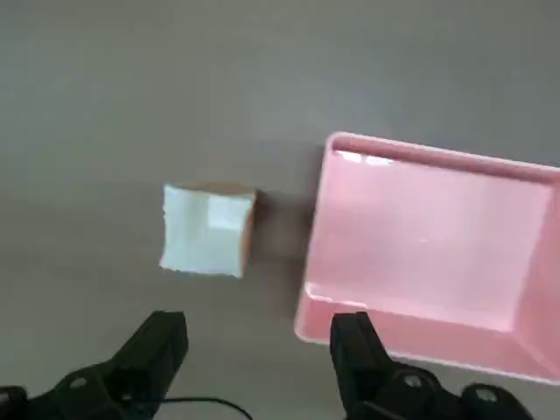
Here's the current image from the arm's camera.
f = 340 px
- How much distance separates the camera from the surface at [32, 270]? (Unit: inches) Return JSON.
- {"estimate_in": 20.0}
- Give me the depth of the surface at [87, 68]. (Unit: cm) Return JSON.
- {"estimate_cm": 45.4}
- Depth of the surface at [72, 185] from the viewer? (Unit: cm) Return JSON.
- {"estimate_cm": 48.3}
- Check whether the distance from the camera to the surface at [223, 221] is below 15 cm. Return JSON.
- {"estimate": false}
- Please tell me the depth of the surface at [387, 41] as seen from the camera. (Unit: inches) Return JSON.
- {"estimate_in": 16.8}
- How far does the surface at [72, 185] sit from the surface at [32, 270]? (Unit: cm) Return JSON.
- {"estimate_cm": 15.1}
